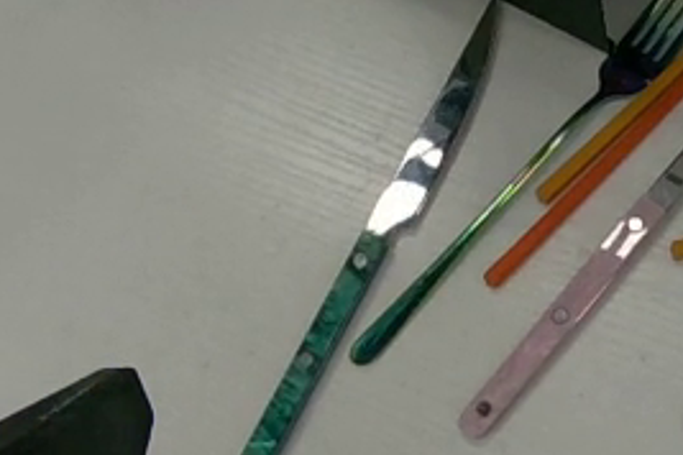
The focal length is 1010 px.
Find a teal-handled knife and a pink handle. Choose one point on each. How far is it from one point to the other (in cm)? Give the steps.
Teal-handled knife: at (428, 159), depth ~ 42.2 cm
Pink handle: at (604, 269), depth ~ 38.6 cm
Difference in the image plane ~ 8.2 cm
Depth difference = 42.2 - 38.6 = 3.6 cm
Distance = sqrt(difference in the image plane**2 + depth difference**2) = sqrt(8.2**2 + 3.6**2) = 9.0 cm
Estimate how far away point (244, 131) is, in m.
0.451
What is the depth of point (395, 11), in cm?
45.3
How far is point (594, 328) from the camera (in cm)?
38.6
